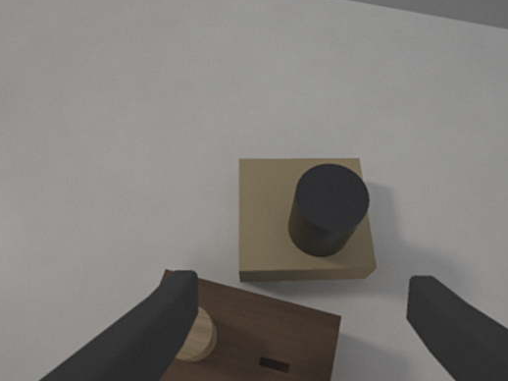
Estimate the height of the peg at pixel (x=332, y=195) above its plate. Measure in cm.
4.3
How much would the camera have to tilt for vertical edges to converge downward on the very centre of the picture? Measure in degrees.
27
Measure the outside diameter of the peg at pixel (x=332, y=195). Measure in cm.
3.7
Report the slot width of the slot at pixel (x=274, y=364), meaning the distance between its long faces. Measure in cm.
0.4
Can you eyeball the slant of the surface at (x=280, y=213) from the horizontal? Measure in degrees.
0
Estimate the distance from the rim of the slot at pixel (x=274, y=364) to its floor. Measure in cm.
0.6
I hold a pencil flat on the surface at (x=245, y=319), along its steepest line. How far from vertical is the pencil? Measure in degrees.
90
